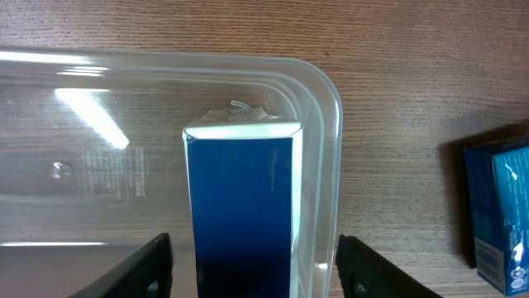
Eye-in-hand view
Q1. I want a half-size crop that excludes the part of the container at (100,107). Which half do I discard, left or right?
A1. Left.

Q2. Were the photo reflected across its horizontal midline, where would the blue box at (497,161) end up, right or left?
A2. Right.

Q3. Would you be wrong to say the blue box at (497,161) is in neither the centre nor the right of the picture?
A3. Yes.

